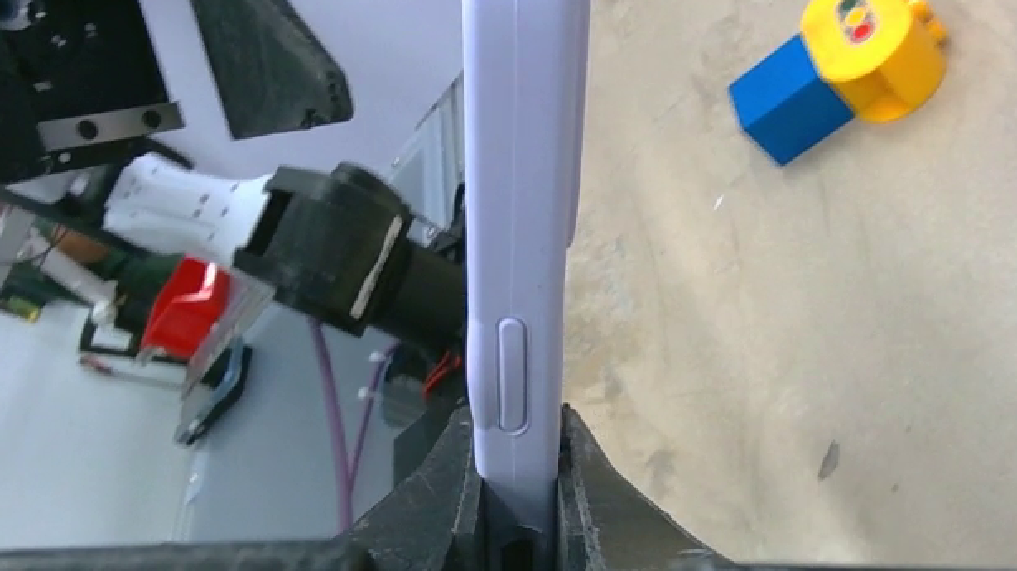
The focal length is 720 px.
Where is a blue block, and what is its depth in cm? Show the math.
Position in the image: (790, 108)
Endpoints: (758, 63), (814, 143)
Size in the image = √((814 − 758)² + (143 − 63)²) = 98 px
Actual size ≈ 4.3 cm
Distance = focal length × actual size ÷ size in the image = 720 × 4.3 ÷ 98 = 31.6 cm
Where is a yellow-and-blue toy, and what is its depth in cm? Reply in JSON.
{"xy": [858, 67], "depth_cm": 27.5}
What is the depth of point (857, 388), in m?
0.260
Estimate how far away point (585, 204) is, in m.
0.442
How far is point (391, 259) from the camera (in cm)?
41.3
